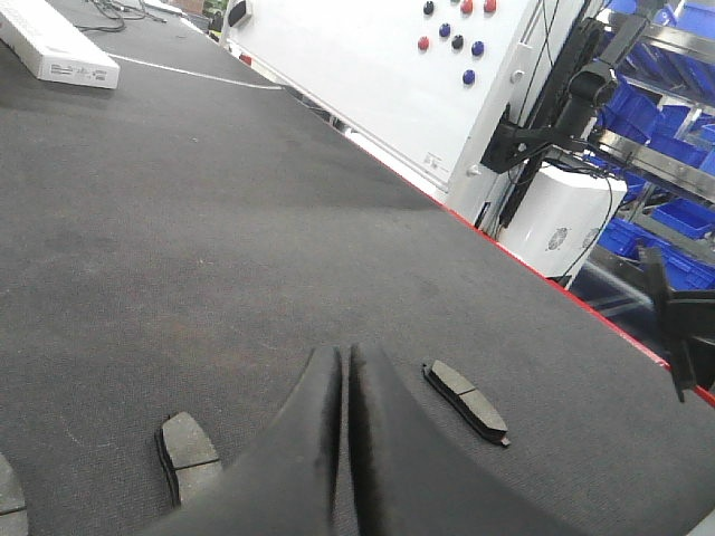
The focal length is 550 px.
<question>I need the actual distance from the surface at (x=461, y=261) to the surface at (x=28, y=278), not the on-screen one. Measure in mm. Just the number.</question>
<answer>634</answer>
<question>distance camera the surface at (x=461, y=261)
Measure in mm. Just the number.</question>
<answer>917</answer>
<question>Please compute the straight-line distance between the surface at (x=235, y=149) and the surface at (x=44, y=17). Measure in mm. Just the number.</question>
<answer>540</answer>
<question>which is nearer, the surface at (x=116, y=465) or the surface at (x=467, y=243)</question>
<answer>surface at (x=116, y=465)</answer>
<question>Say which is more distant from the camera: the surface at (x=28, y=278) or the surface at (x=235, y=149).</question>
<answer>surface at (x=235, y=149)</answer>
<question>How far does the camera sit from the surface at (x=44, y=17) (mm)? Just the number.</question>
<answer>1162</answer>
